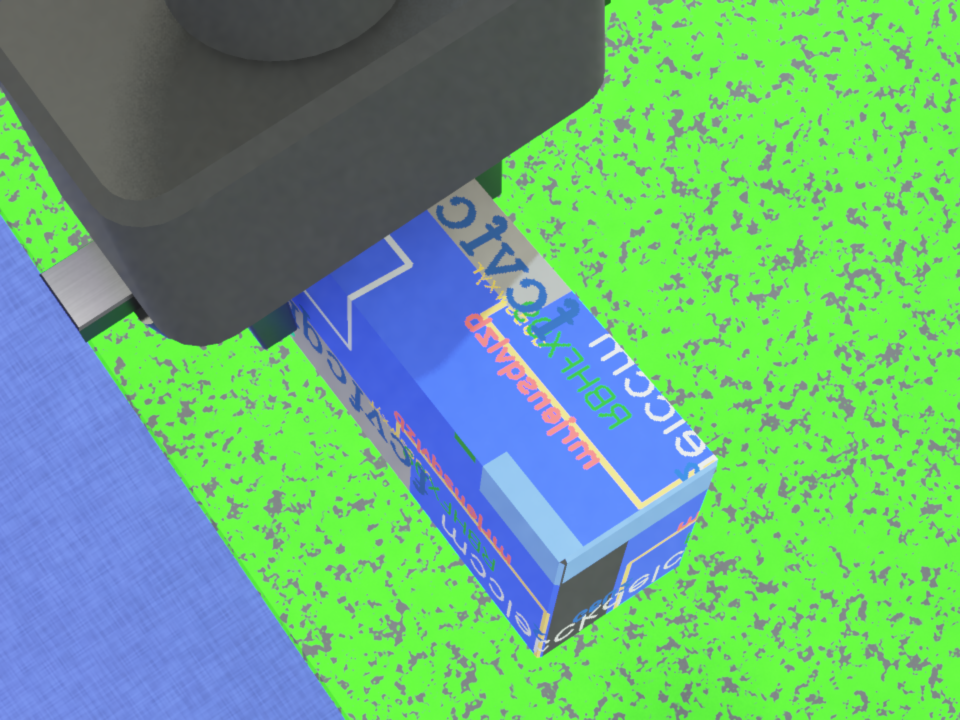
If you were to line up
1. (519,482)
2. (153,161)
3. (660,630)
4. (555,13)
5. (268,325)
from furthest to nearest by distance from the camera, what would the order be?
(660,630) > (268,325) > (519,482) > (555,13) > (153,161)

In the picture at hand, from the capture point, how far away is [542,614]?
0.36 m

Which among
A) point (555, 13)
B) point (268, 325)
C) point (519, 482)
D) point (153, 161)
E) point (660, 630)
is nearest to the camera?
point (153, 161)

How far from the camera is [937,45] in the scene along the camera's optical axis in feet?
2.34

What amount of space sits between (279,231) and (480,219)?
0.07 m

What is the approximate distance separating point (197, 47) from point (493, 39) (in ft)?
0.17

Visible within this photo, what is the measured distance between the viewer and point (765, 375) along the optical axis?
2.358 feet

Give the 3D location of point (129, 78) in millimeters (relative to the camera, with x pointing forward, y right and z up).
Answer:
(303, -60, 48)

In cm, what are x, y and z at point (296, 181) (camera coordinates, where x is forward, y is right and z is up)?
(30.8, -3.2, 3.1)

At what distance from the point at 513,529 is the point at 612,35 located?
1.314ft

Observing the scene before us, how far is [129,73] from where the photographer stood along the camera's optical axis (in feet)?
0.99

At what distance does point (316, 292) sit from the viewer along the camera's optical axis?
381mm

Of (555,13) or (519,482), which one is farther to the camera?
(519,482)

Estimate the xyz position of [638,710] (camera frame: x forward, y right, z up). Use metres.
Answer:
(0.725, 0.065, -0.144)

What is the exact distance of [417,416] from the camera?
0.36 m

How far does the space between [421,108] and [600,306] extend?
40.7 cm

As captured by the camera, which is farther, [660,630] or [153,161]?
[660,630]

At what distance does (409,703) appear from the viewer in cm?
72.5

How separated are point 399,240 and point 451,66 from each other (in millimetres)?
68

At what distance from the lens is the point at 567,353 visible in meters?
0.36

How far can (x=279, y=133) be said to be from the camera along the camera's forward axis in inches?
11.71

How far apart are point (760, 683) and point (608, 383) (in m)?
0.40
